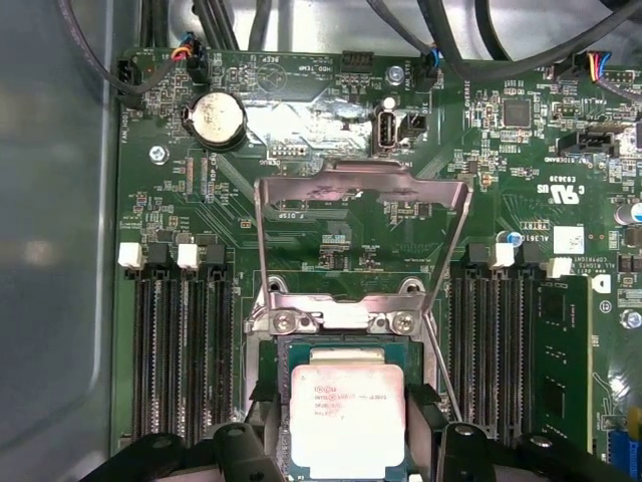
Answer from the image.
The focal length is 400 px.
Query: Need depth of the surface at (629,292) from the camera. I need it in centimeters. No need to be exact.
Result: about 17 centimeters
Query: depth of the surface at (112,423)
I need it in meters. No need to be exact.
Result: about 0.15 meters
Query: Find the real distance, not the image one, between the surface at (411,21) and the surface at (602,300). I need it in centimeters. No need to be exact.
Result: about 15 centimeters
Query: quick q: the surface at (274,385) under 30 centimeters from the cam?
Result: yes
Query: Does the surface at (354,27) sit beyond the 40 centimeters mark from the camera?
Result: no
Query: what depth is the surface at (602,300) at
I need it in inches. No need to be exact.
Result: about 7 inches
